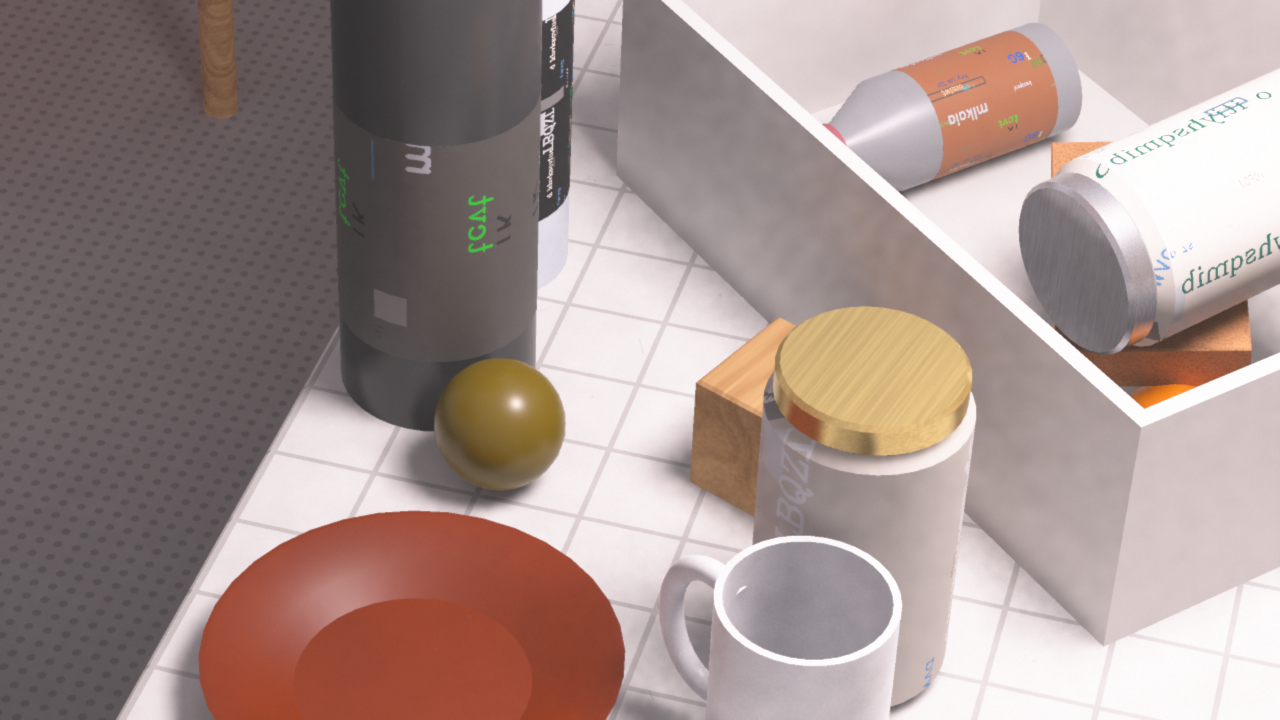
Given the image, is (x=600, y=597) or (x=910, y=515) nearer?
(x=910, y=515)

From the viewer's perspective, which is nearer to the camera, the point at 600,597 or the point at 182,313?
the point at 600,597

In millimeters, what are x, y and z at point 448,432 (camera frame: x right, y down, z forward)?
(-81, 31, 1408)

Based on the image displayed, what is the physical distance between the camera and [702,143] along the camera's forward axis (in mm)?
1531

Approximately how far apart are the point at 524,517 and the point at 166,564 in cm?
91.3

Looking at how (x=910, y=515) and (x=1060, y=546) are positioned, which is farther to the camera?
(x=1060, y=546)

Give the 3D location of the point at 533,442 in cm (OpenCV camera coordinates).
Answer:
(-4.5, 3.5, 140.3)

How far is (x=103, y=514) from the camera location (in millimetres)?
2327

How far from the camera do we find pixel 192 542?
2.308 m

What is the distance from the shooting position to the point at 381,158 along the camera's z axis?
4.516 ft

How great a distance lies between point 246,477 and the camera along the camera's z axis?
236.3cm

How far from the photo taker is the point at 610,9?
1.730 m

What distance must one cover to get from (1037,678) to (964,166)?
333mm

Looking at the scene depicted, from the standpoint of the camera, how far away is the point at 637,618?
137.7 centimetres

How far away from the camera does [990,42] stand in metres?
1.613

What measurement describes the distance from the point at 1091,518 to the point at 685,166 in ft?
0.993

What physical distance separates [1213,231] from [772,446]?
0.713ft

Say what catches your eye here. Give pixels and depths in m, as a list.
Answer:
- bottle (962, 106): 1.584 m
- jar (1161, 223): 1.345 m
